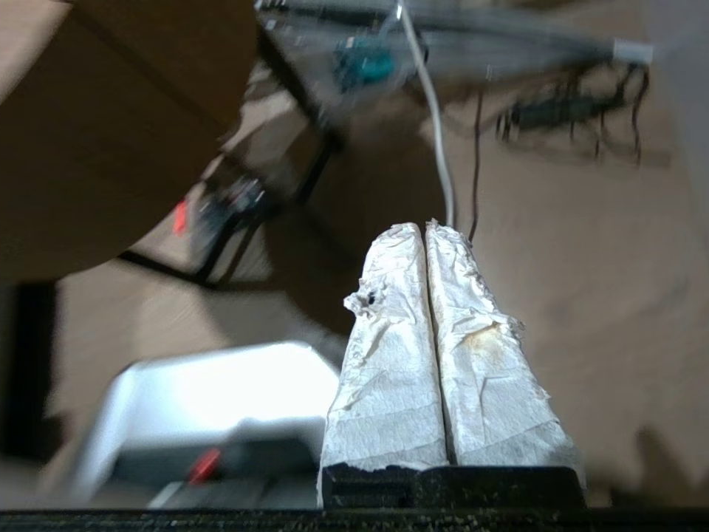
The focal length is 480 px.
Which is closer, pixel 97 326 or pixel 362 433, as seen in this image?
pixel 362 433

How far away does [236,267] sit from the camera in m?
0.876

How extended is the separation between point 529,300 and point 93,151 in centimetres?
60.3

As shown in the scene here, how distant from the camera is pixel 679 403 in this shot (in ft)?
2.059

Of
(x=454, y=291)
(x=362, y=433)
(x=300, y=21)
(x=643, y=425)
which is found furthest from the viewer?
(x=300, y=21)

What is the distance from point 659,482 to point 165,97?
752 mm

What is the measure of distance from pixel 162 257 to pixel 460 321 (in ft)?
3.081

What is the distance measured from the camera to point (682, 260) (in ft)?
2.058

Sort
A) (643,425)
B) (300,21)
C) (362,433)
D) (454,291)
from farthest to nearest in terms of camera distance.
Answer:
(300,21) > (643,425) > (454,291) > (362,433)

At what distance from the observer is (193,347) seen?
870mm

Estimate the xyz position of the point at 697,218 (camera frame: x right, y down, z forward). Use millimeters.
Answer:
(482, -67, 629)

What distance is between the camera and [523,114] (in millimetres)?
749

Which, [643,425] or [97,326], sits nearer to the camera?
[643,425]

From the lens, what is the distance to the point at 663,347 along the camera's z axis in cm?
64.2

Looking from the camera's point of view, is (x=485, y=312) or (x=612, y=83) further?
(x=612, y=83)

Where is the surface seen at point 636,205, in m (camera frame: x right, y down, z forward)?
(0.411, -0.088, 0.659)

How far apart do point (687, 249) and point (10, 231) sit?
0.758 m

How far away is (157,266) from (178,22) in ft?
1.594

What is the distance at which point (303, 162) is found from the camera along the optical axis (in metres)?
0.907

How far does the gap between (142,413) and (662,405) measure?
2.260 ft

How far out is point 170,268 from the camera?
0.772 metres

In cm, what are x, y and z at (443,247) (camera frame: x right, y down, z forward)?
(2.0, -0.4, 10.7)

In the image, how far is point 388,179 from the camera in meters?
0.829
